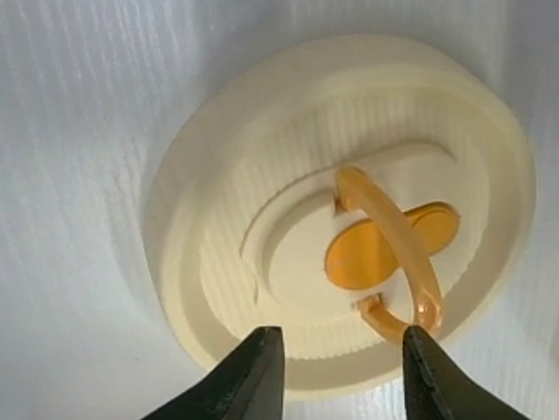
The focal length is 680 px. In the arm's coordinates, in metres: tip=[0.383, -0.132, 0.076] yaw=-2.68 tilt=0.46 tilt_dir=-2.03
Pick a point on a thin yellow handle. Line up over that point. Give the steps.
Thin yellow handle: at (356, 193)
Going straight down, the gripper lands at: (278, 238)
Offset right in the picture: about 0.021 m
Offset up in the picture: about 0.012 m
Picture right, in the arm's axes = (cos(yaw), sin(yaw)) = (cos(-2.68), sin(-2.68)) = (-0.895, -0.445)
Picture up, in the arm's axes = (-sin(yaw), cos(yaw)) = (0.445, -0.895)
Move = offset right * picture right + offset up * picture up = 0.021 * (-0.895, -0.445) + 0.012 * (0.445, -0.895) = (-0.013, -0.020) m
New position = tip + move = (0.383, -0.132) + (-0.013, -0.020) = (0.370, -0.152) m
Length of the move = sqrt((-0.013)^2 + (-0.020)^2) = 0.024 m
Already lined up (within 0.02 m)? 0.024 >= 0.02, so no
